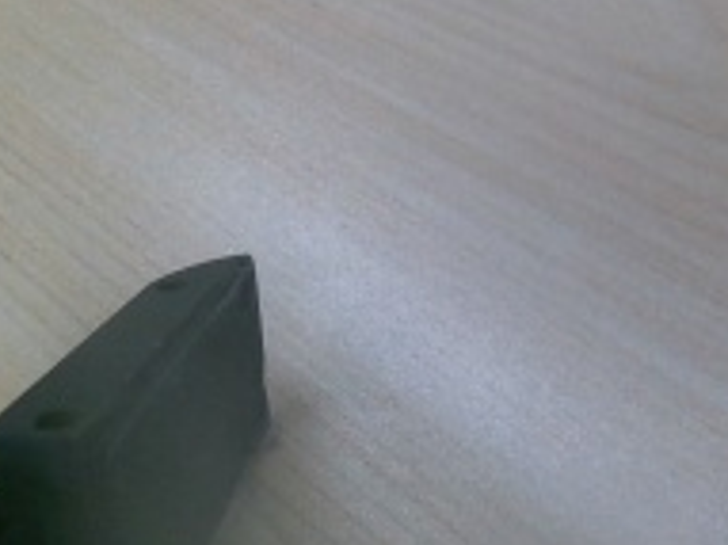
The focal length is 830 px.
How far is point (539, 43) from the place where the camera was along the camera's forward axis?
5.07 inches

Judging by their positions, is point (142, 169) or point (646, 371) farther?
point (142, 169)

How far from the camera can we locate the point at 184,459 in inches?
2.99

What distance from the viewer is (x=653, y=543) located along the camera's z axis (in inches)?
3.62

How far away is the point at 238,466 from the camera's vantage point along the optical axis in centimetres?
9.6

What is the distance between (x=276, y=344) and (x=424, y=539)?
3.2 centimetres

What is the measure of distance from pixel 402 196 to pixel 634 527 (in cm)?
5.5

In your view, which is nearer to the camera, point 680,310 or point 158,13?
point 680,310

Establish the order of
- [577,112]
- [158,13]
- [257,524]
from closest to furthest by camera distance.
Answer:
[257,524]
[577,112]
[158,13]

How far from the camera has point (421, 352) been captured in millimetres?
108

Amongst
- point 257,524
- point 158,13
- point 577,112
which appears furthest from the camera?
point 158,13

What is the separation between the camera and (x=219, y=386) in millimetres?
82

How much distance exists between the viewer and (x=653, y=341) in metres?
0.103

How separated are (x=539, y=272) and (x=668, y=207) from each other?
0.83 inches

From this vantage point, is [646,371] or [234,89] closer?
[646,371]

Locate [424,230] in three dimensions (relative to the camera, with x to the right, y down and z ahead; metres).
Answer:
(0.009, -0.006, 0.116)

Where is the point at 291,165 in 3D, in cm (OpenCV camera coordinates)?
(-1.0, -1.6, 12.5)

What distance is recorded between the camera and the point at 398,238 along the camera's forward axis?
0.382 ft

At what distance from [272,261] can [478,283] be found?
0.029 metres

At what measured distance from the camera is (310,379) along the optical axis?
10.9 centimetres

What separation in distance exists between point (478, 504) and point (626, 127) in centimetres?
5.9

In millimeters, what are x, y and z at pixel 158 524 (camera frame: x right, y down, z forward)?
(-16, 20, 72)

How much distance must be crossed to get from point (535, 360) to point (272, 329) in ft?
0.114
